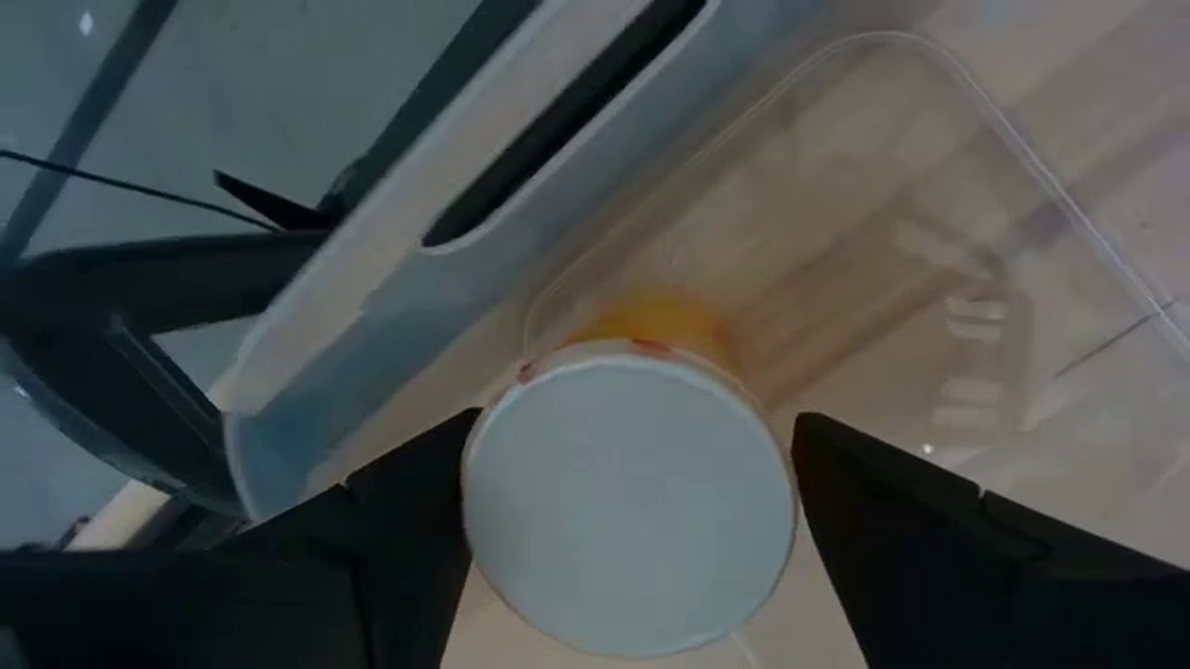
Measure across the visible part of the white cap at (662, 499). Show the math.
Physical size ~ 4.1 cm
Endpoints: (465, 499), (793, 499)
Size in the image = 793 - 465 = 328 px
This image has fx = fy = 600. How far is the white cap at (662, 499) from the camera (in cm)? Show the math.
Distance from the camera = focal length * physical size / size in the image = 600 * 4.1 / 328 = 7.5 cm
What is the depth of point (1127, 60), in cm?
11.0
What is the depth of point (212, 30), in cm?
111.1
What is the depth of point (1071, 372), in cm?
12.3
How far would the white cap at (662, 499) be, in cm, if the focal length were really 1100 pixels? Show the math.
Distance from the camera = focal length * physical size / size in the image = 1100 * 4.1 / 328 = 13.8 cm
